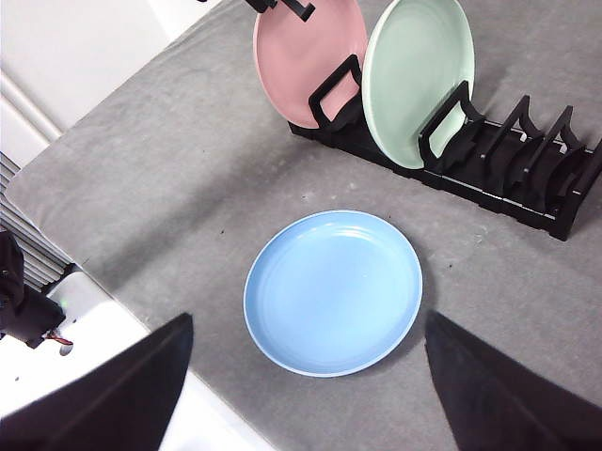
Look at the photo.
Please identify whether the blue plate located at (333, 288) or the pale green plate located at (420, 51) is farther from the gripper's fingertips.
the pale green plate
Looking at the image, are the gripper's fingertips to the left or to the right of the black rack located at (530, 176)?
left
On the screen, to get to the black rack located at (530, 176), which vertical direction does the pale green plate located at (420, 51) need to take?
down
